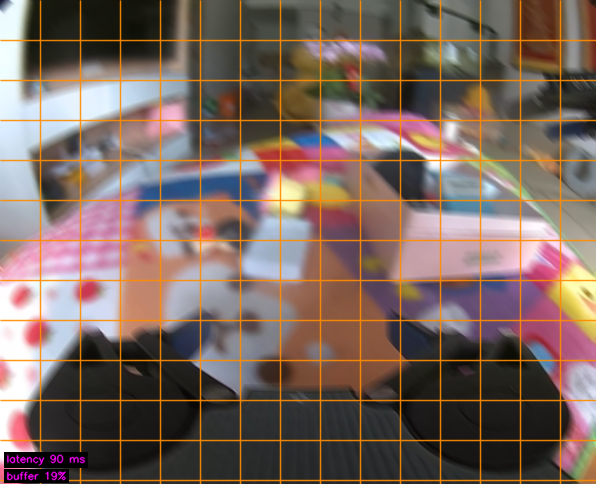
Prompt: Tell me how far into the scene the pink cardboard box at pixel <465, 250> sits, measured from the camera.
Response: About 216 millimetres.

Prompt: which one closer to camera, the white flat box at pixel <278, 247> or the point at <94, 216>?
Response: The white flat box at pixel <278, 247>.

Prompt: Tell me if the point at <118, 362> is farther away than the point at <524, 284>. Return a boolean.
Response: False

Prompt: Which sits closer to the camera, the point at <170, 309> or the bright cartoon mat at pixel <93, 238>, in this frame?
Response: The point at <170, 309>.

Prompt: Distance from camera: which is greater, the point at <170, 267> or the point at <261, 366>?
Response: The point at <170, 267>.

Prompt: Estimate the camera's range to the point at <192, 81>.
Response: About 2060 millimetres.

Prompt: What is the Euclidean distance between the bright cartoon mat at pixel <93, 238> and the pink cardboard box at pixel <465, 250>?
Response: About 382 millimetres.

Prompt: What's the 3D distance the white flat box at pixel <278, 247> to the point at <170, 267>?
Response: About 101 millimetres.

